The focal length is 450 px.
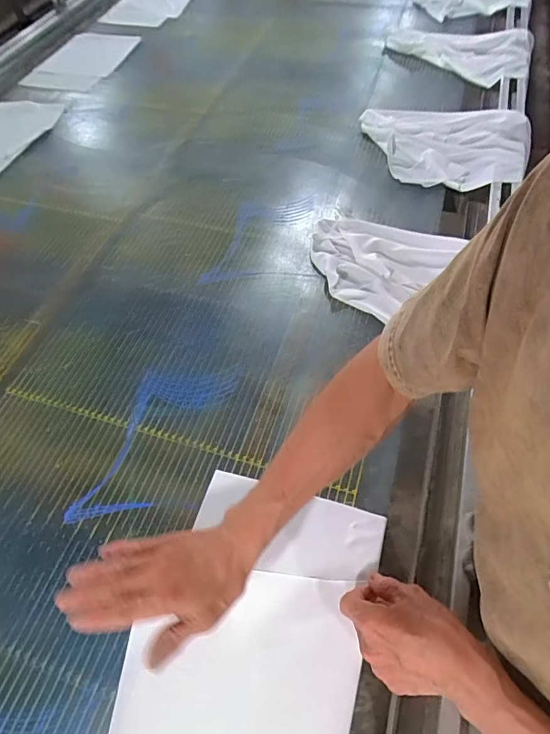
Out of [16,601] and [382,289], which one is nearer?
[16,601]

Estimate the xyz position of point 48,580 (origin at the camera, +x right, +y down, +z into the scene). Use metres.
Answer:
(-0.249, 0.234, 0.489)

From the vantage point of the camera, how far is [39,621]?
0.466m

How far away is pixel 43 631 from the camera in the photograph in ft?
1.511

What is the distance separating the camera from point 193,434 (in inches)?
22.91

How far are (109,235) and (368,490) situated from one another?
0.637m

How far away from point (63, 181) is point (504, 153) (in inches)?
34.14

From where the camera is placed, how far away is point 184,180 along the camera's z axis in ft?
2.997

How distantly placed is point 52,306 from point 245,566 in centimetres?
52.1

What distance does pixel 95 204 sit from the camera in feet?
2.842

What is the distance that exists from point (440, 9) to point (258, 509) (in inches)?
56.44

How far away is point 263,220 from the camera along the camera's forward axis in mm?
827

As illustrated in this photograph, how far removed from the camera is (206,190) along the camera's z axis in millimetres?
890

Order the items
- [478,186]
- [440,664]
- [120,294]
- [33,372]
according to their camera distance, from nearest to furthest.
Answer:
[440,664] → [33,372] → [120,294] → [478,186]

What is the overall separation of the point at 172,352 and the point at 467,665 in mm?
506

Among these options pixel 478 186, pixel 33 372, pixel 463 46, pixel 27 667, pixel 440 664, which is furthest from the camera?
pixel 463 46

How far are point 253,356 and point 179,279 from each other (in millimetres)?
209

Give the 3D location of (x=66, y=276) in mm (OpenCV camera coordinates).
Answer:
(-350, -152, 750)

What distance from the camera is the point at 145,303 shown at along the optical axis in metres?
0.724

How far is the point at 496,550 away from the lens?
14.61 inches

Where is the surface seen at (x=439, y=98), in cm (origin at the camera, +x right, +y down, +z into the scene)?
(36.7, -59.7, 99.2)

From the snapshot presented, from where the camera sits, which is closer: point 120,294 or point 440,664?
point 440,664

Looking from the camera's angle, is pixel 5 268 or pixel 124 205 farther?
pixel 124 205
